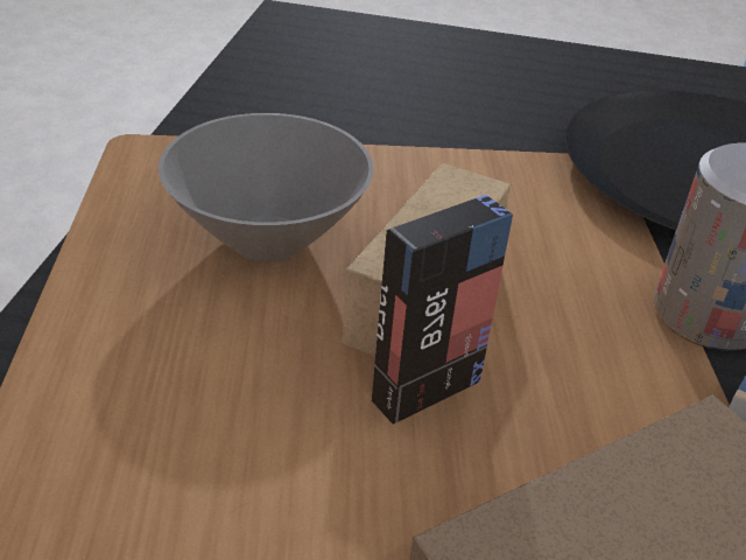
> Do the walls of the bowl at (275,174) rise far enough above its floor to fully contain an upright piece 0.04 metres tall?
Yes.
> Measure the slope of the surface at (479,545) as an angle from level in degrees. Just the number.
0
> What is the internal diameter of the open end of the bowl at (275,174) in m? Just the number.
0.13
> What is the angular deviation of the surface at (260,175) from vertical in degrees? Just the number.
38
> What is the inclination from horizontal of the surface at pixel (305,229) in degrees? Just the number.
59
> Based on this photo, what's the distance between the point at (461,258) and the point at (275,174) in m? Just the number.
0.23
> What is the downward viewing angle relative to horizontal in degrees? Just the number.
39
